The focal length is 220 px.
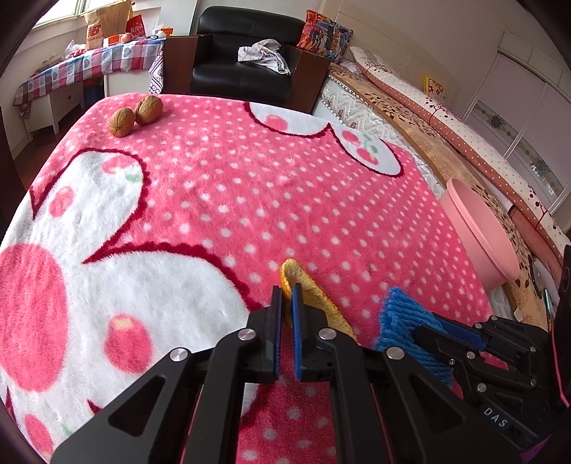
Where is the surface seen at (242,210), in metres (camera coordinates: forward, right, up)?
(0.161, -0.032, 0.018)

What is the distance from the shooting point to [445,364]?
0.10 metres

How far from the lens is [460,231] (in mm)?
245

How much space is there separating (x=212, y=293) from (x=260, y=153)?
150 mm

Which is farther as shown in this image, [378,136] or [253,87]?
[253,87]

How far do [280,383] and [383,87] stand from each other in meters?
1.35

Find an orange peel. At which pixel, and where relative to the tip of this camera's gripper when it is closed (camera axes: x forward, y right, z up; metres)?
(314,296), offset (-0.003, 0.017, -0.002)

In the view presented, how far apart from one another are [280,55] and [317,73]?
12.23 inches

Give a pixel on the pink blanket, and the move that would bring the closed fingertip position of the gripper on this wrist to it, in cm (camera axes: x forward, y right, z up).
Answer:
[249, 186], offset (4.8, -3.0, 7.6)

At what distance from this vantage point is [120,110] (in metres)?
0.15

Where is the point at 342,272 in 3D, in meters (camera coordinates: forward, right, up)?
(0.155, 0.041, -0.027)

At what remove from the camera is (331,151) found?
0.850 feet

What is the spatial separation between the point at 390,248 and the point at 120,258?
215 millimetres

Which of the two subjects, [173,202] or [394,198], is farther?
[394,198]

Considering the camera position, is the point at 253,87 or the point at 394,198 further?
the point at 253,87

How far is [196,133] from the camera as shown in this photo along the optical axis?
8.02 inches

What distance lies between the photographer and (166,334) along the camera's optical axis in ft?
0.31

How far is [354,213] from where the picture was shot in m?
0.20

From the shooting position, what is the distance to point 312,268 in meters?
0.15
